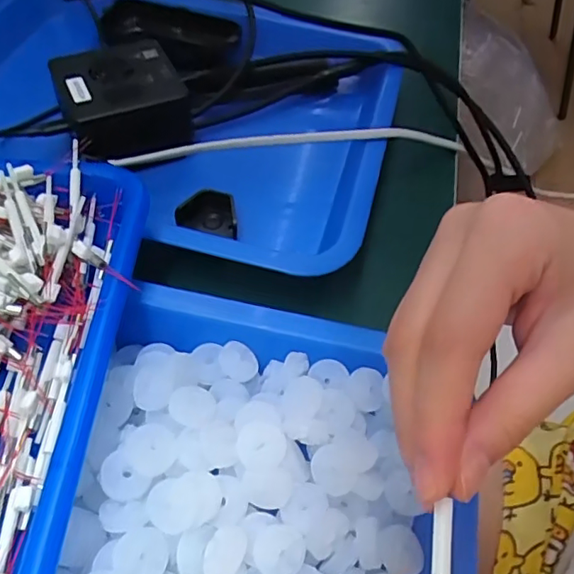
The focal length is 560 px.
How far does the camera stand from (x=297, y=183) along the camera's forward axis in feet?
1.293

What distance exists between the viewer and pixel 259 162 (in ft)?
1.234

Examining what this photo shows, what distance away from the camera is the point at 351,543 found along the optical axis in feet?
0.757

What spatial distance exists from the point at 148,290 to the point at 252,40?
253mm

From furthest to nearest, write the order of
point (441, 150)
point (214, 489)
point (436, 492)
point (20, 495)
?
point (441, 150) → point (214, 489) → point (20, 495) → point (436, 492)

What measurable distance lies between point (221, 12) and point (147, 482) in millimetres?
368

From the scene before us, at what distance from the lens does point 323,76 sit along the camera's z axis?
43.2 centimetres

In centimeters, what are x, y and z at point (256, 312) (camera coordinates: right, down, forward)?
(-1.6, 1.3, 28.4)

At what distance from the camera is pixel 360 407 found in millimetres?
270

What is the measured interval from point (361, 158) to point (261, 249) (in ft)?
0.339

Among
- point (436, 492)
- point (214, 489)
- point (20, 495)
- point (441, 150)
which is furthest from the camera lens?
point (441, 150)

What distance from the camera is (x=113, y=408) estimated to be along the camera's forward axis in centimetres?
25.2

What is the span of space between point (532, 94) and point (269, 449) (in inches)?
61.01

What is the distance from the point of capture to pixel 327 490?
0.237 metres

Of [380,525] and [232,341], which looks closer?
[380,525]

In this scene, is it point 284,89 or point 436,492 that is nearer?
point 436,492

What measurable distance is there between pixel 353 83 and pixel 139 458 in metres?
0.337

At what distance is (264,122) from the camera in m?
0.428

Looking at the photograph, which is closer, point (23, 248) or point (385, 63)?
point (23, 248)

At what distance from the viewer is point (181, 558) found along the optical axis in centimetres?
21.8

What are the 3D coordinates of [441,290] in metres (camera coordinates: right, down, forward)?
(0.048, 0.001, 0.174)

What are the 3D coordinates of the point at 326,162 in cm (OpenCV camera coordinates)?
(2.7, -8.5, 38.1)

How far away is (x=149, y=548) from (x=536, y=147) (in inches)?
68.45
